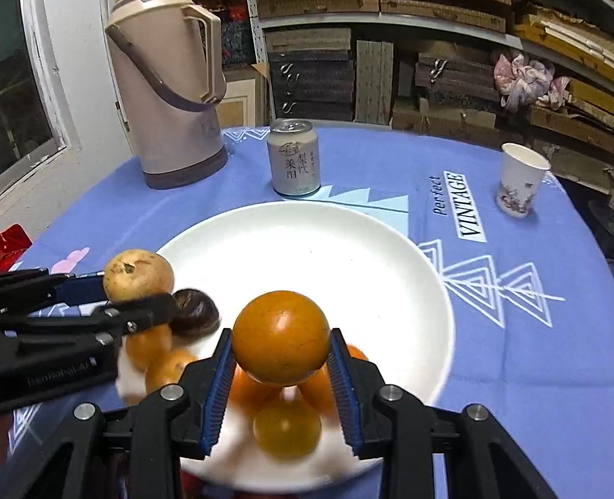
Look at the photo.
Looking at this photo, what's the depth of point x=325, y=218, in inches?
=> 11.6 inches.
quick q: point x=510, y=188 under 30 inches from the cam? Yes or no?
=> Yes.
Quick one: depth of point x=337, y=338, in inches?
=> 4.4 inches.
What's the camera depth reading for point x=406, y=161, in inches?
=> 17.7 inches.
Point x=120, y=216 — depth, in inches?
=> 15.2 inches.
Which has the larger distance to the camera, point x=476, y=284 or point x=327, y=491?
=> Point x=476, y=284.
